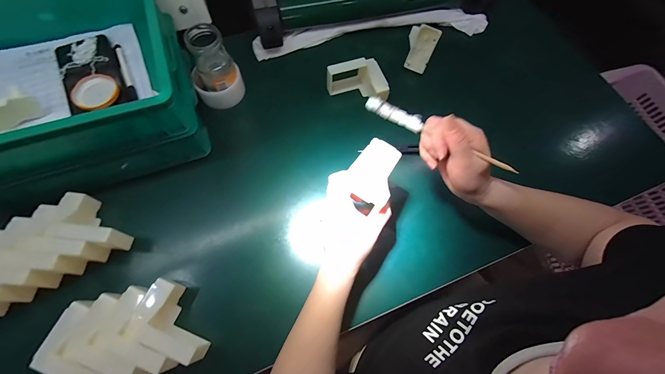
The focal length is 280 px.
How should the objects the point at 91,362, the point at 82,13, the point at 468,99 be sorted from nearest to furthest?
the point at 91,362
the point at 82,13
the point at 468,99

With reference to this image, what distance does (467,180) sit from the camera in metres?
0.34

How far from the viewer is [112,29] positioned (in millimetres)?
463

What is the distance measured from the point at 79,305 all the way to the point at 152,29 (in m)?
0.38

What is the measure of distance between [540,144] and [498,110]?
139mm

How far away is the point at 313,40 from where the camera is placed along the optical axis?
0.58m

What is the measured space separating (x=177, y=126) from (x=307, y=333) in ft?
1.07

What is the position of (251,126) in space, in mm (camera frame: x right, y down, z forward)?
(-163, -120, 566)

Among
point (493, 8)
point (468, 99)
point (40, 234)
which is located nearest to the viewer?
point (40, 234)

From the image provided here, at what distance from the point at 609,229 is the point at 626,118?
36.6cm

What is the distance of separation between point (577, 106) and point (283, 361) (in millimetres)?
713

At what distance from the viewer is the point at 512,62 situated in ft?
1.97

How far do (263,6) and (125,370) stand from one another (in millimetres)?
566

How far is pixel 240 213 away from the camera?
1.910ft

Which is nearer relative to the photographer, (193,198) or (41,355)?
(41,355)

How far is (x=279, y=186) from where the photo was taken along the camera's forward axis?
0.60 m

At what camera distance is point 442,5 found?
60.3 centimetres

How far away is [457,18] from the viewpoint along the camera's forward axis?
0.60m

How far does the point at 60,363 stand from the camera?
1.071ft

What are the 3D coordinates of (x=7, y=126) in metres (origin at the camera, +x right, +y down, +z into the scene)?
(-0.434, -0.081, 0.378)

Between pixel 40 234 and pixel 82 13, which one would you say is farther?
pixel 82 13

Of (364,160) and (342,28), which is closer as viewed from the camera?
(364,160)

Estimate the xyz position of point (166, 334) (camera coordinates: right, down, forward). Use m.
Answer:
(-0.204, 0.181, 0.346)
